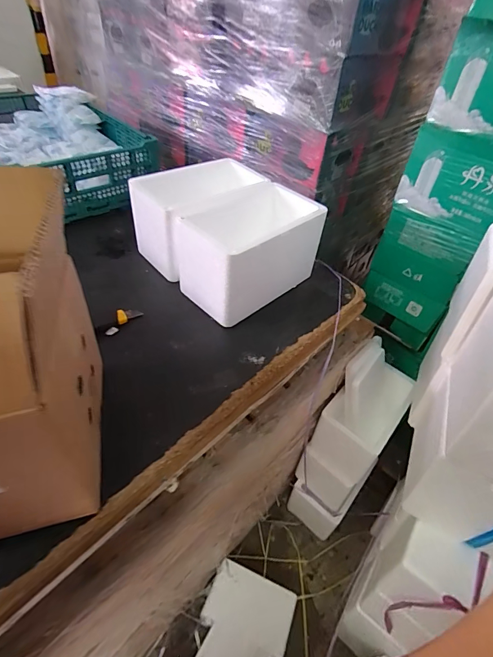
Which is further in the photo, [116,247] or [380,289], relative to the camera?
[380,289]

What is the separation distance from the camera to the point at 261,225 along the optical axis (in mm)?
665

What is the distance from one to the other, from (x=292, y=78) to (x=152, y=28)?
58.6 centimetres

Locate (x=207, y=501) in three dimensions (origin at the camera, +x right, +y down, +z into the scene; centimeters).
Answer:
(-6.7, 30.2, 67.3)

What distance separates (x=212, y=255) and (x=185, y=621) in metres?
0.99

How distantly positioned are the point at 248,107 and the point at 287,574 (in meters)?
1.38

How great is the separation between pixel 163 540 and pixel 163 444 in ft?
0.59

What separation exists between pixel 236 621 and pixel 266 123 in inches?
52.63

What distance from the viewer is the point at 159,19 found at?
1.02m

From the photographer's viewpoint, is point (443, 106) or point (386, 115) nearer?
point (443, 106)

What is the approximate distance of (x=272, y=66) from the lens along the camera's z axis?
878mm

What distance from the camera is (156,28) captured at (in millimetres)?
1073

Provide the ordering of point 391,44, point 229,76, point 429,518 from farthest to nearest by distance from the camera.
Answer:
point 229,76
point 391,44
point 429,518

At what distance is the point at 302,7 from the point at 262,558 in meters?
1.52

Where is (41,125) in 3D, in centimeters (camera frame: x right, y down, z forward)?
(-68.8, -69.0, 117.8)

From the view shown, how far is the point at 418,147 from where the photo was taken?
79.4cm

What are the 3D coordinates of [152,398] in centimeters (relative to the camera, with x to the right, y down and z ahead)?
(-15.2, 11.0, 61.3)

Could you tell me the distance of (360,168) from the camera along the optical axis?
105.3 centimetres

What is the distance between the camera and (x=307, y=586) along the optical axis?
115.3cm

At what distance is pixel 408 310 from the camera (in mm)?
1019

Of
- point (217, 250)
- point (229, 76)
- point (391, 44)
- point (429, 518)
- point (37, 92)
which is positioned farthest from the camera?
point (37, 92)

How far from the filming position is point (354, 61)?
0.76 metres

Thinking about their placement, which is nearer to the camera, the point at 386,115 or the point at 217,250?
the point at 217,250
